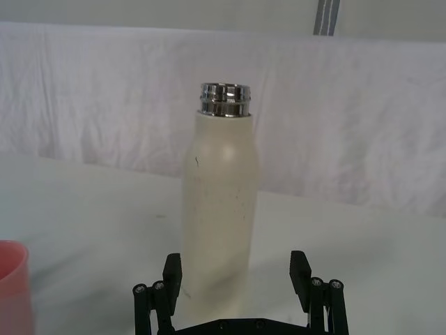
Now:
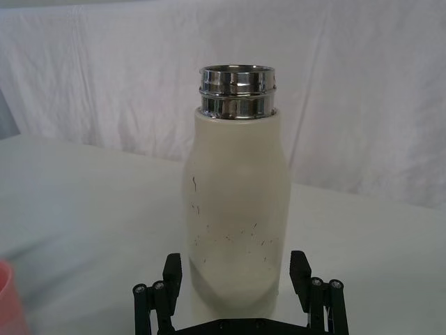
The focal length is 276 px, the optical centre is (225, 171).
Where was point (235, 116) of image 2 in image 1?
[225, 115]
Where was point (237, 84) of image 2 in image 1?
[227, 94]
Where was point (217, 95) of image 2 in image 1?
[213, 101]
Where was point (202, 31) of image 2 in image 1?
[168, 57]
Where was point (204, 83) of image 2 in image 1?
[204, 93]
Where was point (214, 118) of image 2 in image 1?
[212, 115]
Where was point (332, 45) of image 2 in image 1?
[277, 75]
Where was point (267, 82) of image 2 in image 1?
[246, 94]
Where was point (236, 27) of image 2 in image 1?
[198, 56]
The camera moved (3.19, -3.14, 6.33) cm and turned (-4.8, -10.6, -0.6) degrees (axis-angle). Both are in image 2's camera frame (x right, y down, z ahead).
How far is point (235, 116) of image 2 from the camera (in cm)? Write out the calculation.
In image 1: (225, 115)
Lens distortion: small
With the camera's turn undone = (225, 115) rotated by (4.8, 10.6, 0.6) degrees = (278, 89)
Parallax in x = 278 - 235 = 43 px
Pixels from centre = 278 - 225 = 53 px
Depth = (focal length * move right - pixels from centre * move ahead) / parallax = (276 * 3.19 - 53 * 6.33) / 43 = (880.44 - 335.49) / 43 = 544.95 / 43 = 12.7 cm
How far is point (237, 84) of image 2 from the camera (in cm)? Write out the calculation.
In image 1: (227, 94)
Lens distortion: small
With the camera's turn undone = (227, 94) rotated by (4.8, 10.6, 0.6) degrees = (281, 67)
Parallax in x = 281 - 237 = 44 px
Pixels from centre = 281 - 225 = 56 px
Depth = (focal length * move right - pixels from centre * move ahead) / parallax = (276 * 3.19 - 56 * 6.33) / 44 = (880.44 - 354.48) / 44 = 525.96 / 44 = 12.0 cm
